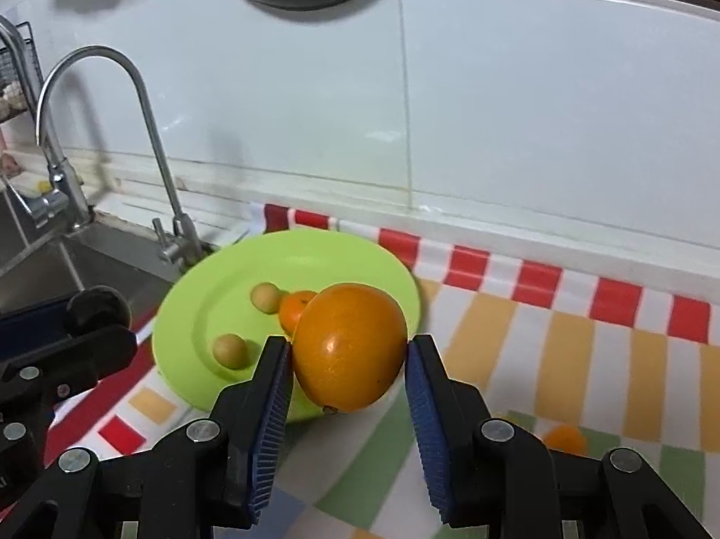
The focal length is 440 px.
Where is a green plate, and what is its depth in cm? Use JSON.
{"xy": [209, 304], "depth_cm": 37.2}
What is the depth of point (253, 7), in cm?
36.7
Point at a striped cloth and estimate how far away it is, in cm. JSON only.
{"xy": [593, 352], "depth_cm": 29.1}
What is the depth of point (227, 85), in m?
0.433
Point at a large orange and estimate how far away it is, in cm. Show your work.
Pixel: (348, 349)
Opposite edges: (333, 408), (364, 284)
Span in pixels = √((364 - 333)² + (408 - 284)²) = 128 px
True span ≈ 3.4 cm
Distance = focal length × true span / span in pixels = 440 × 3.4 / 128 = 11.7 cm
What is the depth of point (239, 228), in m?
0.490
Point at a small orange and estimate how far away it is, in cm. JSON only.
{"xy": [565, 438], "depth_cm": 21.3}
